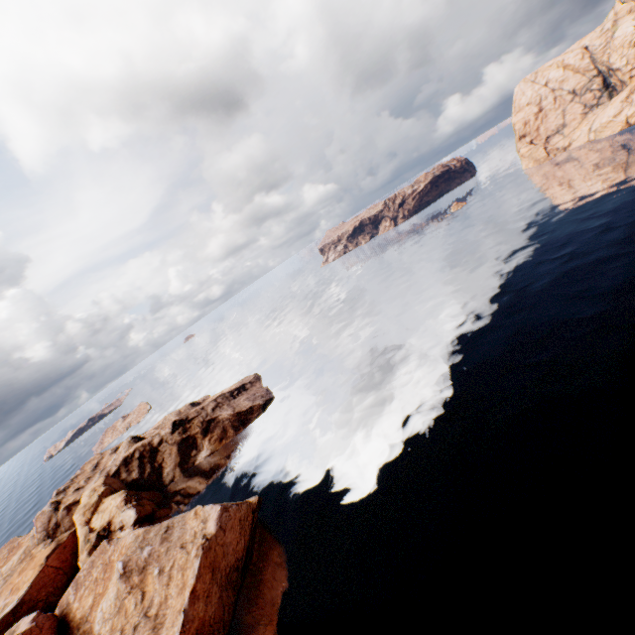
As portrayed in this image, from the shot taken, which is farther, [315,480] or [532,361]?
[315,480]

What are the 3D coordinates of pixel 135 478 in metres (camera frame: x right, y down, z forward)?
(-38.31, 33.93, 66.81)

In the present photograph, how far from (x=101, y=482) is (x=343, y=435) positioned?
51.3m

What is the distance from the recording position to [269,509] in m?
43.6

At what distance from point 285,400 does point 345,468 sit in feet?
98.0

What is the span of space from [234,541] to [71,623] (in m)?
24.1

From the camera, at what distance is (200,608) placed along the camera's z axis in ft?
98.4

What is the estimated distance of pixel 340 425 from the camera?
5050 centimetres

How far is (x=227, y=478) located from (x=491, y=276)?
63.1 m

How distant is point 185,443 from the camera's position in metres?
68.4

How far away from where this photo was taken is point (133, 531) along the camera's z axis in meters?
42.1

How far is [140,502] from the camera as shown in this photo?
5597cm

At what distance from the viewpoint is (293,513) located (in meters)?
40.5

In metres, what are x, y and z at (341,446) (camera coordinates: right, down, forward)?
(3.52, 18.73, 45.94)

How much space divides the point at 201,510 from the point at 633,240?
7174cm

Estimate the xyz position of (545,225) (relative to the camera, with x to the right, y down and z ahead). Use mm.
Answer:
(49576, -19981, 69125)

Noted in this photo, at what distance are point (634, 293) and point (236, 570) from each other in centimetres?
5735

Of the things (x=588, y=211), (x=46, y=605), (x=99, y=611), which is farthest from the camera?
(x=588, y=211)

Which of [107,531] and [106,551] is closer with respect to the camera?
[106,551]

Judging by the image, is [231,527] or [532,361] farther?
[532,361]

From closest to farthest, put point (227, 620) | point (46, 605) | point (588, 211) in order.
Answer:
point (227, 620)
point (46, 605)
point (588, 211)

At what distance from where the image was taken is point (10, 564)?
2499 inches

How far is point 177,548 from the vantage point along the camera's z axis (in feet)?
122
